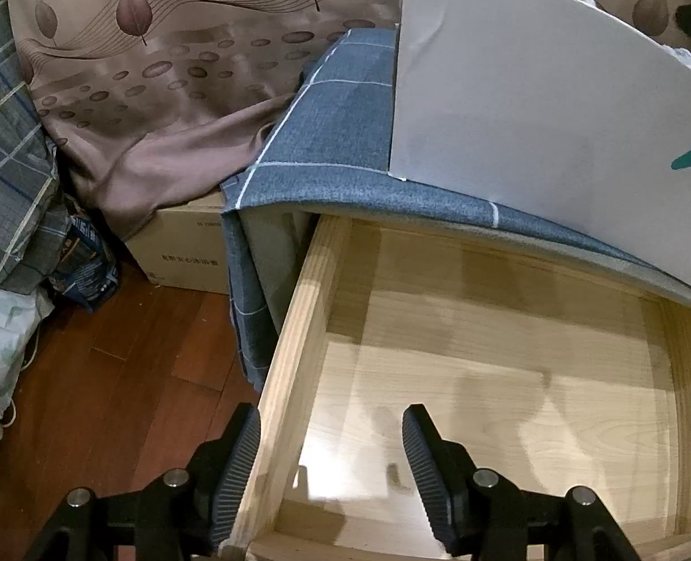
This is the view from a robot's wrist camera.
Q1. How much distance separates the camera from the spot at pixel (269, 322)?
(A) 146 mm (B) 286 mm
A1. (B) 286 mm

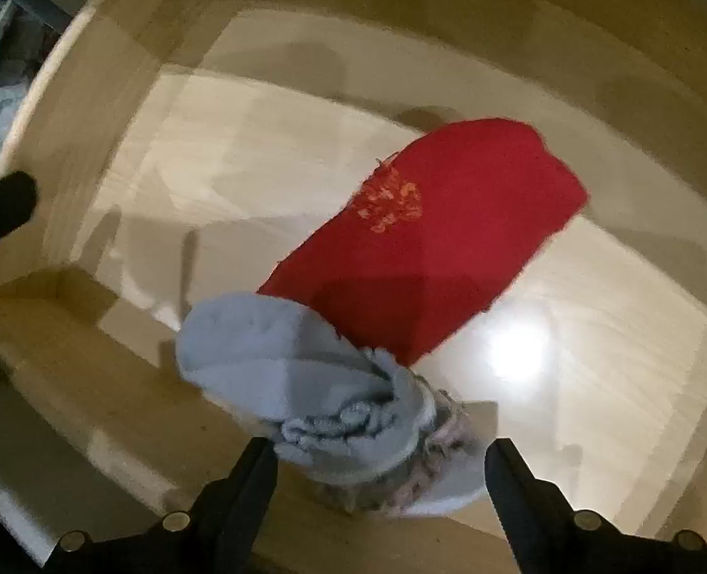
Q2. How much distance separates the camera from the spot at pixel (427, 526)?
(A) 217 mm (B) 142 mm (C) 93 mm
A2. (B) 142 mm

